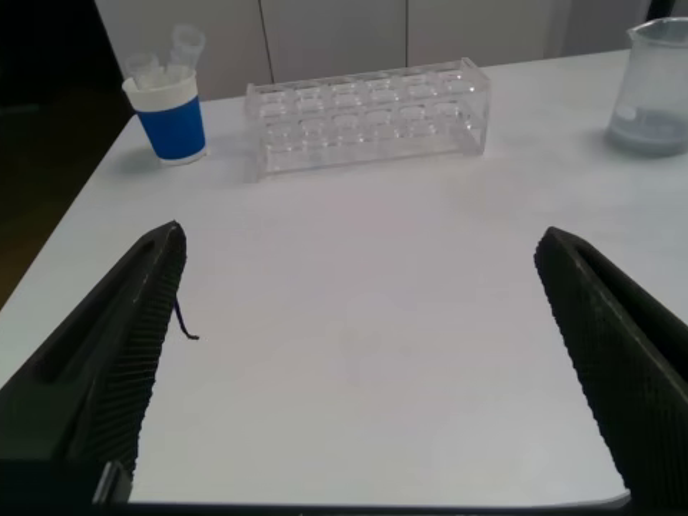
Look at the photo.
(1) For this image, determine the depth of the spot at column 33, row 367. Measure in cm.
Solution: 7.0 cm
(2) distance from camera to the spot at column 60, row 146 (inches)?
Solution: 95.3 in
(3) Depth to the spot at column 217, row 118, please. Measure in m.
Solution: 0.609 m
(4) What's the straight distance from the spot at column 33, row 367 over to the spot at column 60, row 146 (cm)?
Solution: 285.3 cm
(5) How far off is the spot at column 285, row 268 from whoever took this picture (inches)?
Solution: 14.7 in
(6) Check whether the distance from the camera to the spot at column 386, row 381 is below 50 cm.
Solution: Yes
